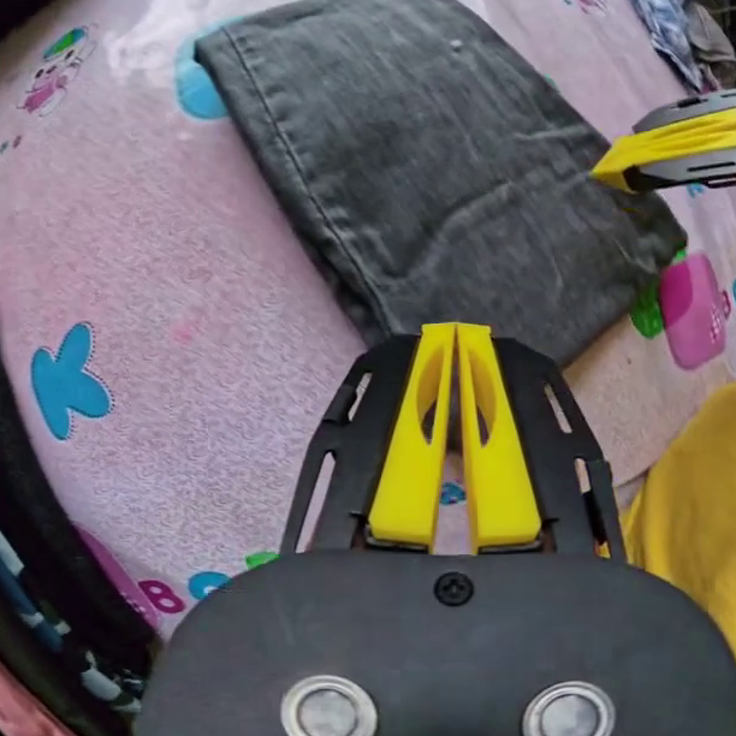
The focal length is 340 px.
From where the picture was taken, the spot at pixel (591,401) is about 24.6 cm away.
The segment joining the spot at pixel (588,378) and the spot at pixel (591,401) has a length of 2.1 cm.
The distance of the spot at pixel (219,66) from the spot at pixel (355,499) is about 26.6 cm.
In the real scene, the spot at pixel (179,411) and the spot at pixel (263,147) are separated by 18.5 cm, point to point.
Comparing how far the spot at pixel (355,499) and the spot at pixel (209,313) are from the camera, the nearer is the spot at pixel (355,499).
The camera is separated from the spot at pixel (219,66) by 16.4 cm.
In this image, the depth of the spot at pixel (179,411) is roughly 23.1 cm.
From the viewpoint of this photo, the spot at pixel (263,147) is 17.6 cm away.
